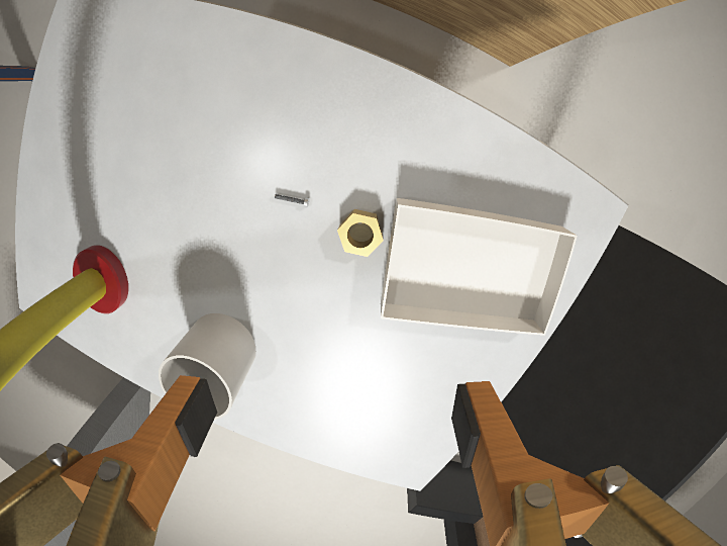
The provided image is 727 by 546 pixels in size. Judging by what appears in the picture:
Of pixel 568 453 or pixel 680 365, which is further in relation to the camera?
pixel 568 453

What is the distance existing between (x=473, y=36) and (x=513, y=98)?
0.837 ft

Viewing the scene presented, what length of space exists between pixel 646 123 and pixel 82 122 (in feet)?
5.417

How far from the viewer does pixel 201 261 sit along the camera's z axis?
378 millimetres

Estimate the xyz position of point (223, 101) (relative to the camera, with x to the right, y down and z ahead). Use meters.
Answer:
(-0.138, -0.169, 0.313)

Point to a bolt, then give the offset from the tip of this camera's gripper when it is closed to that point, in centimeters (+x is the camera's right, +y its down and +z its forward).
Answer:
(293, 199), offset (-6.0, -10.0, 26.5)

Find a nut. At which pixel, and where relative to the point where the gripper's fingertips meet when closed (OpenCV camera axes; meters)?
(354, 244), offset (-0.001, -0.057, 0.273)

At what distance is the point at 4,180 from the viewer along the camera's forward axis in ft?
3.899

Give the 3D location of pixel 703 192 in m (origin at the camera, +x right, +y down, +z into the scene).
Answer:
(1.528, -0.361, 1.093)

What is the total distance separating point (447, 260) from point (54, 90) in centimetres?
53.0

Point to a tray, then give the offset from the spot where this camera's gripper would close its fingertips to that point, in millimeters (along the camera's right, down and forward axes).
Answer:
(474, 268), offset (123, -34, 288)

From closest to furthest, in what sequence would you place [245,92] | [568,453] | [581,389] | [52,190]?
[245,92]
[52,190]
[568,453]
[581,389]

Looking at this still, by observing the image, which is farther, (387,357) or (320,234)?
(387,357)

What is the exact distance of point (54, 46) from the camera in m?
0.276

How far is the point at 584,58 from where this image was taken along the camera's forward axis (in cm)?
96.3

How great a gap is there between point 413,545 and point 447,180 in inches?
105.99

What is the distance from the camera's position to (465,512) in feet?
4.520

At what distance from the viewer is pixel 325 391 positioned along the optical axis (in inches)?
17.21

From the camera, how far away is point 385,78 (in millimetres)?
302

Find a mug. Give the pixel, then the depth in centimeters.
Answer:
[215,351], 34.2 centimeters

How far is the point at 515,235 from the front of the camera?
350mm
